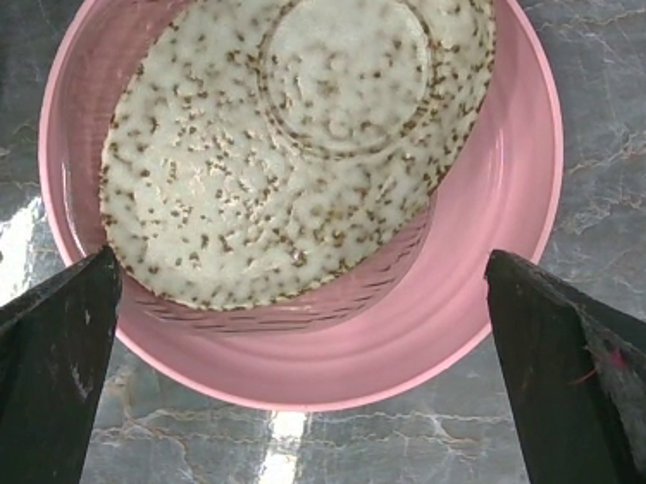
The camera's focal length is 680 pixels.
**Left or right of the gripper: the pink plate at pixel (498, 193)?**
I'd say right.

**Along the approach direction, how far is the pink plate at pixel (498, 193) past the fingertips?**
Approximately 93 mm.

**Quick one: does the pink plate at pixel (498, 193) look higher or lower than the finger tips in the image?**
The pink plate at pixel (498, 193) is higher in the image.

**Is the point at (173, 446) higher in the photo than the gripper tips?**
No.

